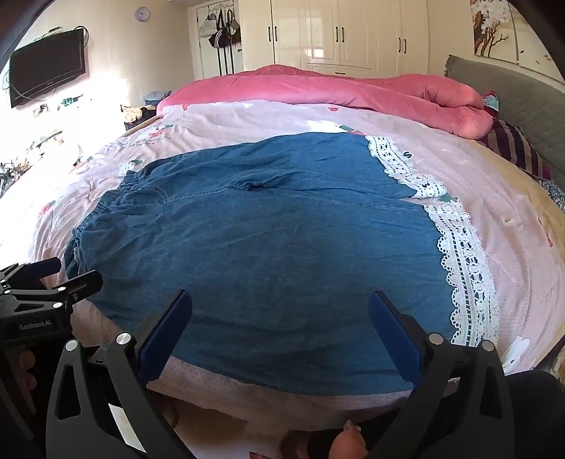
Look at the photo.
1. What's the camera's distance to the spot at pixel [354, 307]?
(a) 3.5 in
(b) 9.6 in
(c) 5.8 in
(c)
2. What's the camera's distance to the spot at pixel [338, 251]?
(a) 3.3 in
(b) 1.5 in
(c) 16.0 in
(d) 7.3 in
(d)
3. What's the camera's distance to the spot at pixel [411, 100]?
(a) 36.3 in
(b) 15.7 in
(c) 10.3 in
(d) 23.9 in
(d)
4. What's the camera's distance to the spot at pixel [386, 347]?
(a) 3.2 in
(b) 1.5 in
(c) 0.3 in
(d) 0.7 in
(a)
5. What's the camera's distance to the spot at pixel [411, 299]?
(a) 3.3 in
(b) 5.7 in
(b)
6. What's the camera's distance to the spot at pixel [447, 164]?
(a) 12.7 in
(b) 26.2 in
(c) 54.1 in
(a)
